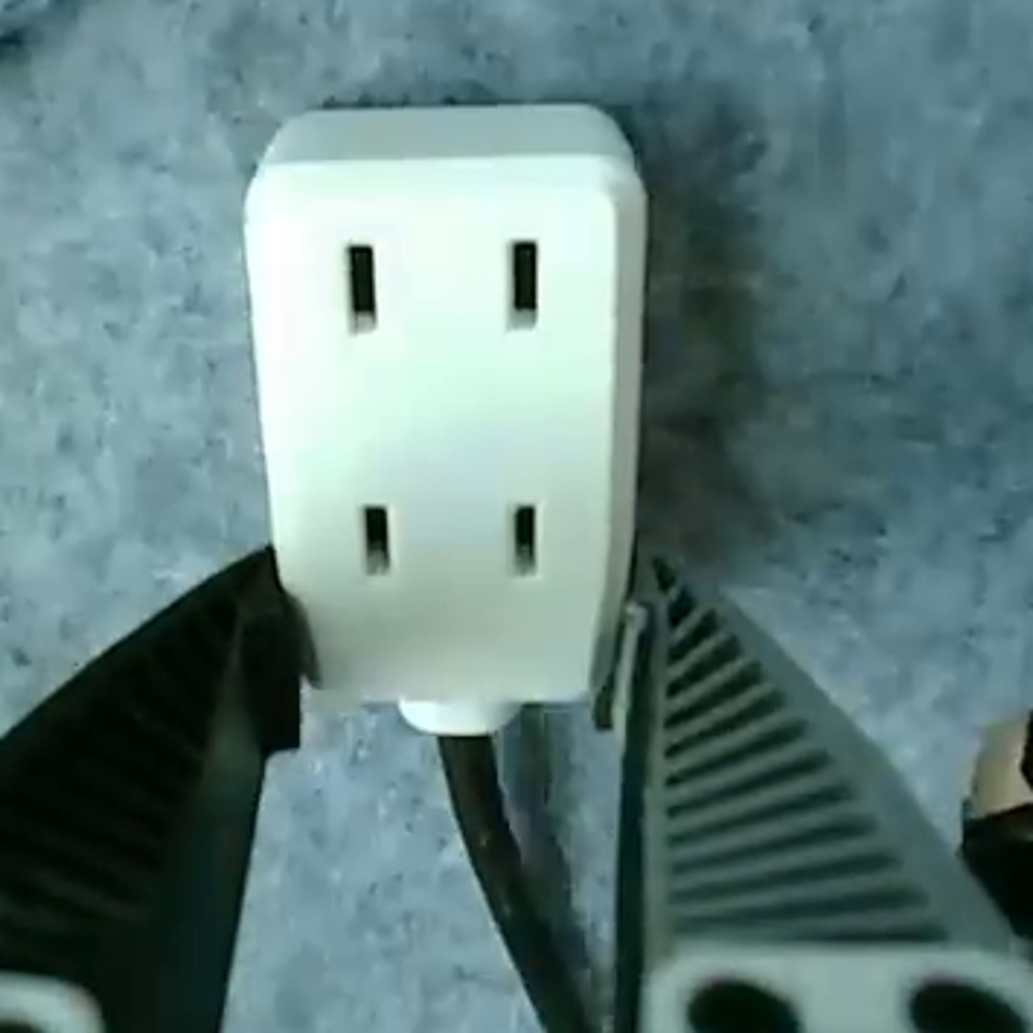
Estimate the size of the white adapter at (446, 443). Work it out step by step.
True size ≈ 5.7 cm
Edges: (446, 109), (446, 731)
Size in pixels = 731 - 109 = 622 px
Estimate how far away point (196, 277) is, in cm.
11.9
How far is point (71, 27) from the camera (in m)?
0.109
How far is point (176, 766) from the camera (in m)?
0.100
